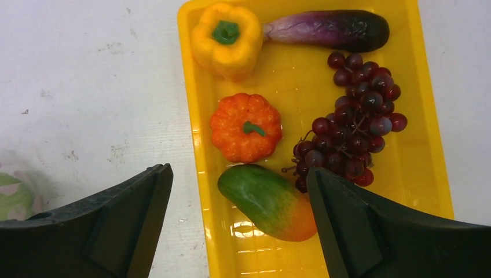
Tell me the sideways distance I'd have to cover to line up with the yellow pepper at pixel [227, 35].
Answer: left by 1.2 cm
Going 11 cm along the direction the fingers point: short of the yellow pepper at pixel [227, 35] still?
Options: No | Yes
Answer: Yes
